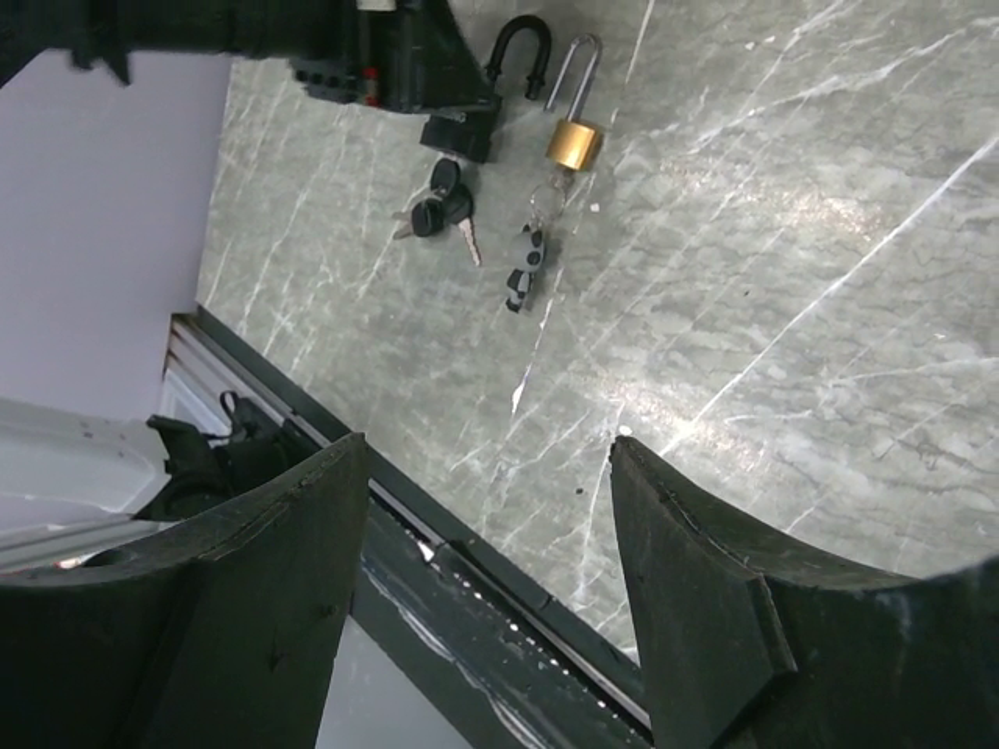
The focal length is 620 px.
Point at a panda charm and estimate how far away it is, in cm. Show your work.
Location: (528, 245)
Edges: (514, 311), (535, 230)
Size in pixels = √((535 − 514)² + (311 − 230)²) = 84 px
Actual size ≈ 5.6 cm
Depth = focal length × actual size ÷ size in pixels = 620 × 5.6 ÷ 84 = 41.3 cm
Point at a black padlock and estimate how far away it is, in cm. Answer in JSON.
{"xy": [462, 133], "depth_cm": 42.6}
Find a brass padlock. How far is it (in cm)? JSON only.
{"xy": [573, 147], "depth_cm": 38.6}
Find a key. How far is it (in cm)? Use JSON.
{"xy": [459, 206], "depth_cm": 45.6}
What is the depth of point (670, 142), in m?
0.36
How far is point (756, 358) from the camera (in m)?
0.33
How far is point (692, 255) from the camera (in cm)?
35.3
